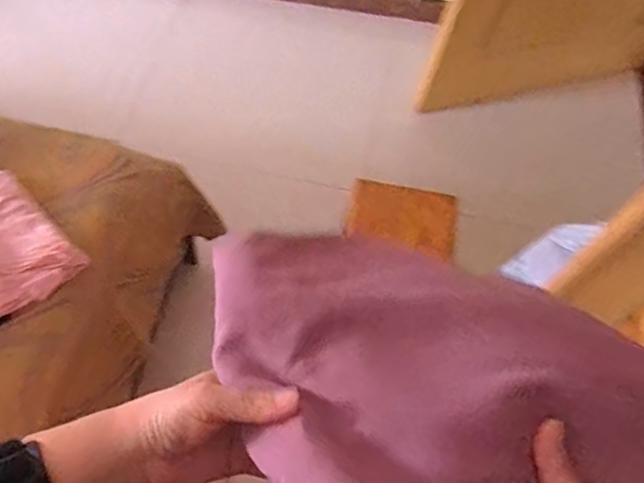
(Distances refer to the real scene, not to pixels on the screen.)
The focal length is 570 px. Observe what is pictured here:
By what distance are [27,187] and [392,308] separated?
871mm

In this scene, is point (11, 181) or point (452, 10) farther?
point (452, 10)

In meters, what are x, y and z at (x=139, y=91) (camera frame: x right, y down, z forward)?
(-0.717, -0.592, 2.139)

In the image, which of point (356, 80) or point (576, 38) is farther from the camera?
point (356, 80)

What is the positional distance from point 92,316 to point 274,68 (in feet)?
5.058

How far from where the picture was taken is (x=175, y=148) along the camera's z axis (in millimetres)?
2280

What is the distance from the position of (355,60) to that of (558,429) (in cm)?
201.3

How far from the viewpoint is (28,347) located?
0.896 meters

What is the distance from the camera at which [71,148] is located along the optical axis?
3.474ft

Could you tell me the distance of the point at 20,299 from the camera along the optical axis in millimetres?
902

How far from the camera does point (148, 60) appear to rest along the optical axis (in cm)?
212.3

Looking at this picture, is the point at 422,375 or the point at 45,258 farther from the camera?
the point at 45,258

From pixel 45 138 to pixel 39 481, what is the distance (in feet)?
2.949

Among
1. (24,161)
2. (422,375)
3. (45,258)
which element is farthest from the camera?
(24,161)

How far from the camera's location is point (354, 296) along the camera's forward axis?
0.409 metres

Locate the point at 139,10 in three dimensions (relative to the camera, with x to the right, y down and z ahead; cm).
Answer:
(-70.9, -90.2, 210.5)

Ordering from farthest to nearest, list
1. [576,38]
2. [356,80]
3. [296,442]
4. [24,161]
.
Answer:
1. [356,80]
2. [576,38]
3. [24,161]
4. [296,442]

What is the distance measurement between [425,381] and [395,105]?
6.436ft

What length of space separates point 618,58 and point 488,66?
419 mm

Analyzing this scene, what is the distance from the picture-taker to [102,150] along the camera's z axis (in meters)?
1.071

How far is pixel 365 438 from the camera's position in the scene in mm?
340

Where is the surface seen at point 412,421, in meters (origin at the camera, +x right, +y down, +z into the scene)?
(0.049, 0.104, 0.349)

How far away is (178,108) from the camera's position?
7.295 ft
